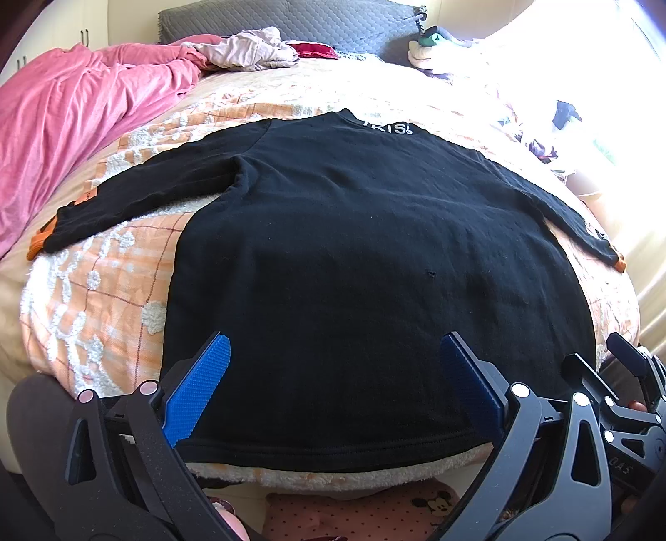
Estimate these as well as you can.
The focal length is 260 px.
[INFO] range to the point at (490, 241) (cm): 22.4
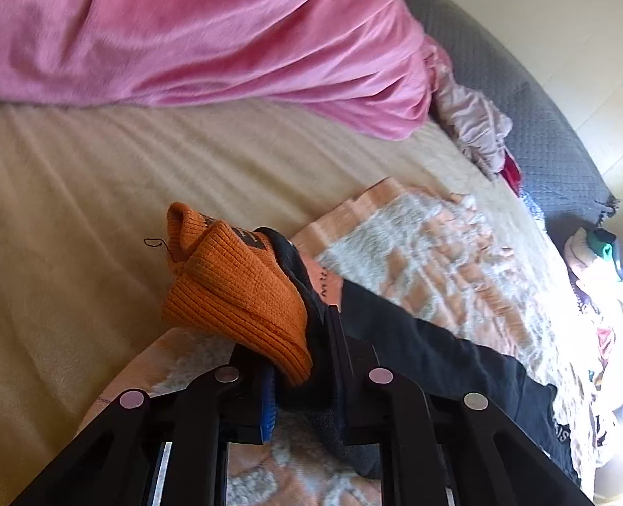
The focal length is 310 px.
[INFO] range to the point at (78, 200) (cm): 13.7
